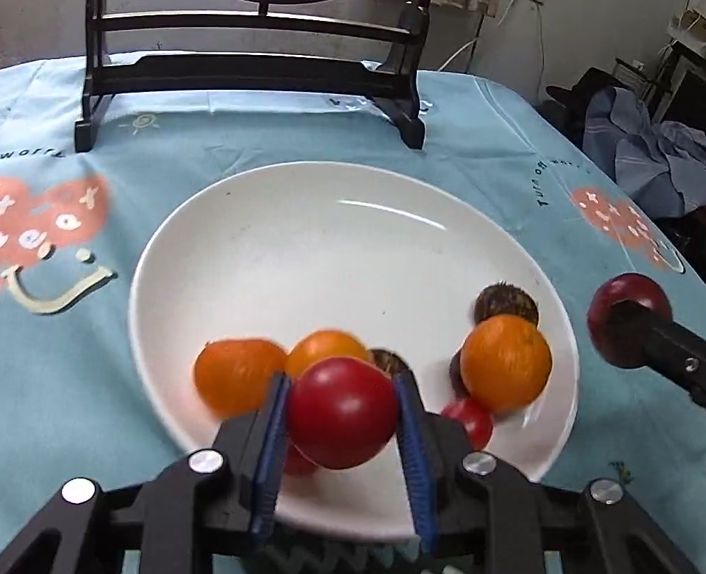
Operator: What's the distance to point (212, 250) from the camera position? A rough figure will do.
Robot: That's 25 cm.
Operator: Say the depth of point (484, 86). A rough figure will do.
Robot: Approximately 64 cm.
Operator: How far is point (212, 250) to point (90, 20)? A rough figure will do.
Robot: The distance is about 27 cm.
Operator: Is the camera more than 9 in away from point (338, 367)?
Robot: No.
